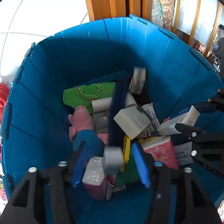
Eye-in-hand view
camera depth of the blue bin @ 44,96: 24.6 cm
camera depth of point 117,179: 23.9 cm
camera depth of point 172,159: 19.2 cm
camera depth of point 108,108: 37.8 cm
